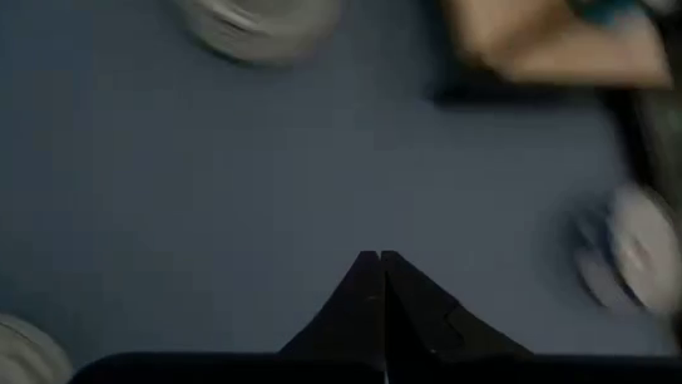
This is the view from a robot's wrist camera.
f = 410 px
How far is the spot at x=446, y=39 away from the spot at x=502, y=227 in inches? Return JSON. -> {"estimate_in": 5.4}
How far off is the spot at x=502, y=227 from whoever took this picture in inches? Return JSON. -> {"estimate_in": 10.8}
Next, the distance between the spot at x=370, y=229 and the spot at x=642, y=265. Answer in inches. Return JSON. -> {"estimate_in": 7.8}
